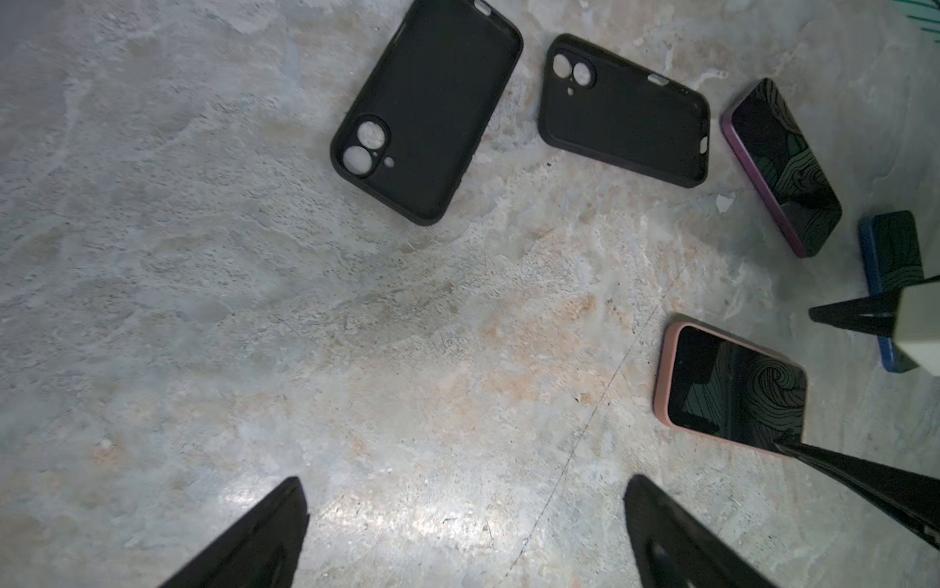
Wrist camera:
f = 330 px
### If the gripper sweeps from the far left of the camera view to the far right, does it pass the purple-edged phone before or after passing its current position?
after

### Does the purple-edged phone appear somewhere other than left of the photo's centre?
yes

